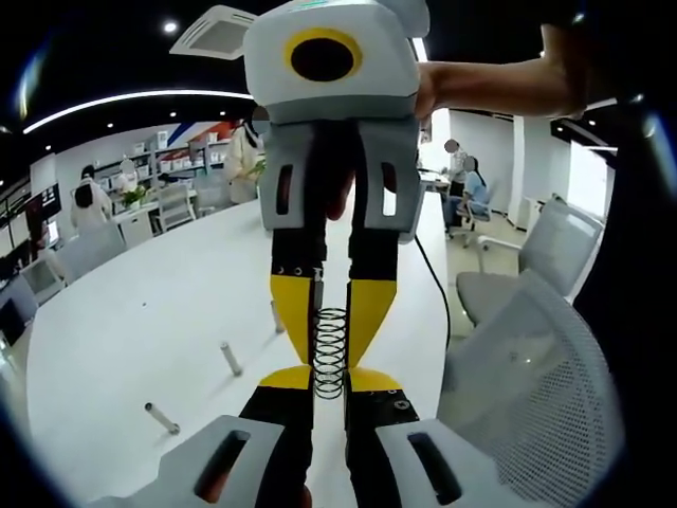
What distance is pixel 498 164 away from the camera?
11.958ft

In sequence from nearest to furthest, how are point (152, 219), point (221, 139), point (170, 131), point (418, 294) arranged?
point (418, 294)
point (152, 219)
point (170, 131)
point (221, 139)

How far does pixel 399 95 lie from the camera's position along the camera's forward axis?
7.5 cm

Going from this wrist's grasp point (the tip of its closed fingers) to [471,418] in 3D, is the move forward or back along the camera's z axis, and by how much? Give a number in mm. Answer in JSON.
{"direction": "forward", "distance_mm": 57}

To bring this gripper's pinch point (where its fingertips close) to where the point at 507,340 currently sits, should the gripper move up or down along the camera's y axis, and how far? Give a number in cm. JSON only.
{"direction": "down", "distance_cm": 3.1}

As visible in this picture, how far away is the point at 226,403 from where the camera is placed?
8.38 inches

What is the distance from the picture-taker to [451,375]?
0.25 metres

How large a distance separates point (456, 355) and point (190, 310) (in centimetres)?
47.2

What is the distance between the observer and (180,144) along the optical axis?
3949mm

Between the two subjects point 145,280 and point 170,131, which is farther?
point 170,131

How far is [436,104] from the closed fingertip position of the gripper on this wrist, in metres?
0.21

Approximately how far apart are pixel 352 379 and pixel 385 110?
12.8 cm

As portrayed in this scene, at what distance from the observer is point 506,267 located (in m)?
2.03

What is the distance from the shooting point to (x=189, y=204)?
249.7cm

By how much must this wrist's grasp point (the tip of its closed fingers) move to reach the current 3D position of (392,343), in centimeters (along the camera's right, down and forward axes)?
(8.5, 5.9, 19.3)

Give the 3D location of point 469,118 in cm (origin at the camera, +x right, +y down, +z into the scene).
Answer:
(313.4, -336.7, 361.8)

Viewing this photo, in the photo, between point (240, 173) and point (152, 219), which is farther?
point (152, 219)

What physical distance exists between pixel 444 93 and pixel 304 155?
5.83 inches

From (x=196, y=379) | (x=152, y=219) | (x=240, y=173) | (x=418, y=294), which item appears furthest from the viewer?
(x=152, y=219)

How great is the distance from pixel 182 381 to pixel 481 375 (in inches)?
15.57

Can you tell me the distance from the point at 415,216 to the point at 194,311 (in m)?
0.43

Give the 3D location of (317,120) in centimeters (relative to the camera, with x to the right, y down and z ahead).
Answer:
(-0.8, -7.5, 9.8)

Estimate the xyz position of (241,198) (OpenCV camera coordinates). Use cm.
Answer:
(-67.1, -48.2, 149.6)

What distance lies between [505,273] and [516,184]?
2.84 metres

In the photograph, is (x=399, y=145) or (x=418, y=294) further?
(x=418, y=294)

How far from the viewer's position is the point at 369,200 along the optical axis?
9.8 cm

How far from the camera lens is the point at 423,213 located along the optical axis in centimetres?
100.6
